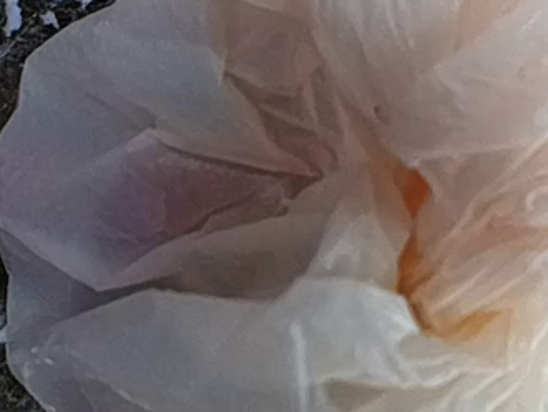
Operator: Is the point at (494, 301) or is the point at (12, 98) the farther one from the camera?
Robot: the point at (12, 98)
Operator: depth check: the point at (15, 5) beyond the point at (384, 231)? (yes/no)
Robot: yes
Operator: From the camera, how far is the point at (299, 301)?
Robot: 4.7 cm
Operator: what is distance of the point at (379, 401) to the camera
Robot: 4.6 cm
Operator: The point at (497, 401) is how far from the camera?
Robot: 4.9 cm
Operator: Determine the distance from the point at (12, 98) to the point at (299, 301).
Robot: 15.8 cm
Operator: How much is the distance from the point at (15, 5) to the point at (497, 401)?
Robot: 18.7 cm
